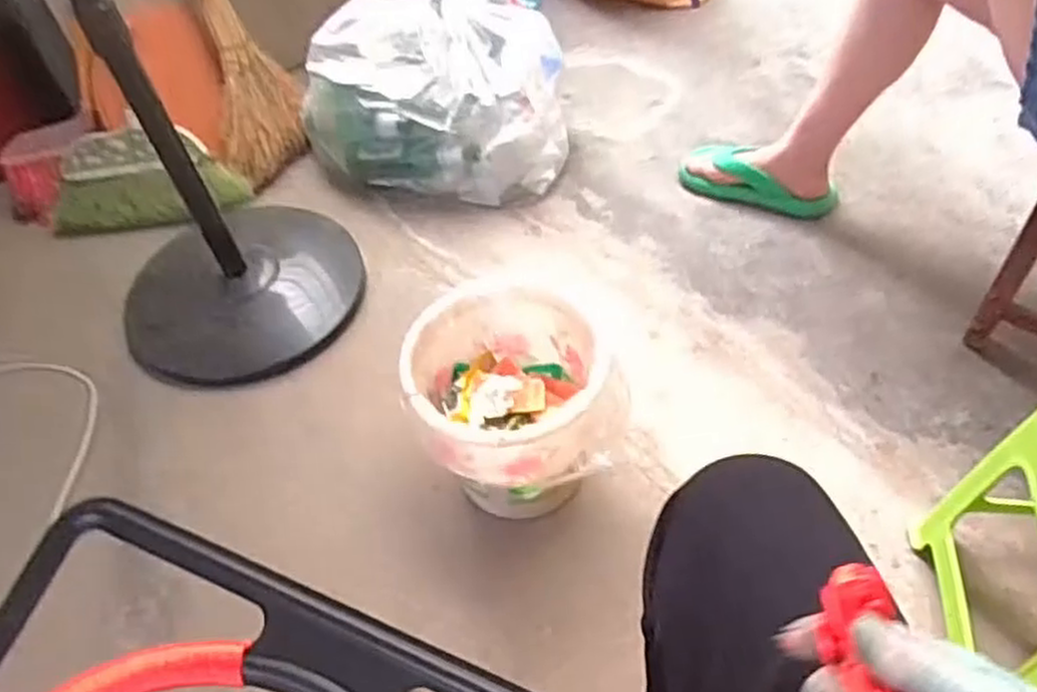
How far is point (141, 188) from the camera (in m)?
1.38
